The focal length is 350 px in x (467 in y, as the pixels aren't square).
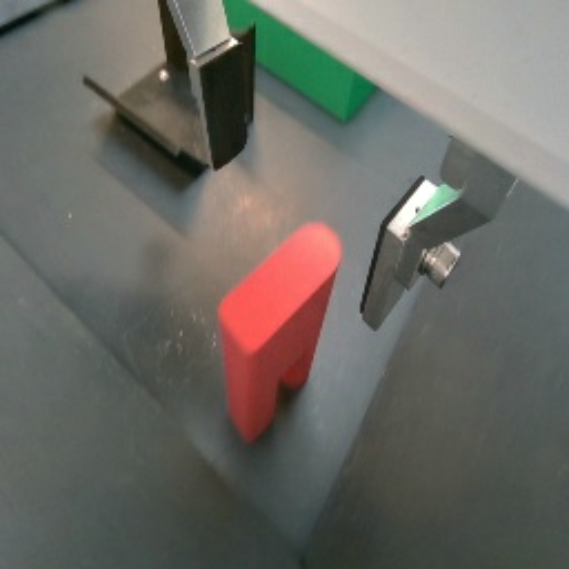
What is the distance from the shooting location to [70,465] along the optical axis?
6.37 inches

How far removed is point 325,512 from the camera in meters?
0.200

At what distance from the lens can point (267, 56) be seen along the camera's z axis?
1.291 feet

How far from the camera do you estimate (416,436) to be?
19.4cm

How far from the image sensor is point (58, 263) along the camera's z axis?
0.896 ft

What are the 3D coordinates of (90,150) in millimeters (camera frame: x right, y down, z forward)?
(-179, -97, 329)

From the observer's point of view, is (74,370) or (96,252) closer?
(74,370)

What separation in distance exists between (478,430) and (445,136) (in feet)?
0.915

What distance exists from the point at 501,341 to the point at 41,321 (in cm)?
28.1

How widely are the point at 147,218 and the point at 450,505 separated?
0.870 ft

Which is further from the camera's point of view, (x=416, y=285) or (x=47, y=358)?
(x=416, y=285)

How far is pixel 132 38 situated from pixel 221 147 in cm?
34.0

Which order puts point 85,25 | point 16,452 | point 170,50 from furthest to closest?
point 85,25
point 170,50
point 16,452

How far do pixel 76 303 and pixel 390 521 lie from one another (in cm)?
23.8

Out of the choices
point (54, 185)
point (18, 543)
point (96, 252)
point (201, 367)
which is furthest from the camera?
point (54, 185)

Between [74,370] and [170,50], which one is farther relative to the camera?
[170,50]

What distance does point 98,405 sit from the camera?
0.641 feet

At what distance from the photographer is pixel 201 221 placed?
0.987 ft

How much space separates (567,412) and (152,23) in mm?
492

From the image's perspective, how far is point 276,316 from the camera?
150 millimetres

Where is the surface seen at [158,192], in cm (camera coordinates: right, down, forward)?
(-10.7, -6.2, 31.2)

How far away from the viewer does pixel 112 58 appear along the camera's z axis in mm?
393

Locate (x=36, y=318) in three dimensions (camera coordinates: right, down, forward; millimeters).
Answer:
(-154, 17, 219)
